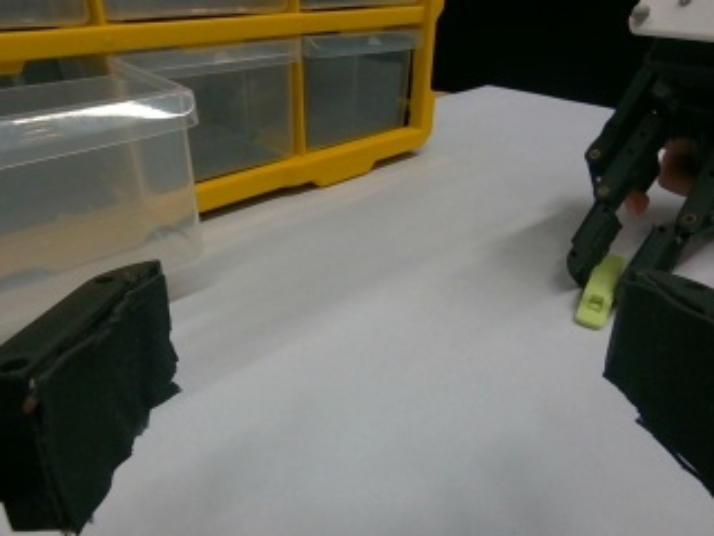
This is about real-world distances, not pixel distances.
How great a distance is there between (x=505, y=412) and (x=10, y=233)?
0.199 meters

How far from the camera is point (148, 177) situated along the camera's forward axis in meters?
0.200

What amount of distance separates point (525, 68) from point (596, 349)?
2.103 ft

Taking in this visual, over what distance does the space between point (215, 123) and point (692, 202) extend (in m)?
0.266

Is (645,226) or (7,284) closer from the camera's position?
(7,284)

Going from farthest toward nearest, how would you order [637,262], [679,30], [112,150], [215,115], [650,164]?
[215,115]
[650,164]
[637,262]
[679,30]
[112,150]

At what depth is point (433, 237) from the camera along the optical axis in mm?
308

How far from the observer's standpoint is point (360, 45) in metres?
0.343

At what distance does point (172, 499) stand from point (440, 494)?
8.7 cm

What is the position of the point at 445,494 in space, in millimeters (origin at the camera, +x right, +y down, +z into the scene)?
(29, 74, 159)

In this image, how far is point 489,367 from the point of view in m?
0.210

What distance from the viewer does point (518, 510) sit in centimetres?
15.5

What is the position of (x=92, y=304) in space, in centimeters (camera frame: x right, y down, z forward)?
(-4.3, 0.6, 7.8)

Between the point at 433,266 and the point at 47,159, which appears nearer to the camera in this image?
the point at 47,159

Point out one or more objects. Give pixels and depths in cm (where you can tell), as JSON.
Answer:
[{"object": "clear plastic drawer", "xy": [27, 190]}, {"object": "organizer", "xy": [204, 43], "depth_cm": 27.3}]

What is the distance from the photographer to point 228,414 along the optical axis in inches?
7.26

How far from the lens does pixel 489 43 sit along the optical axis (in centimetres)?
76.8

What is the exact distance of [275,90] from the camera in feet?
1.056
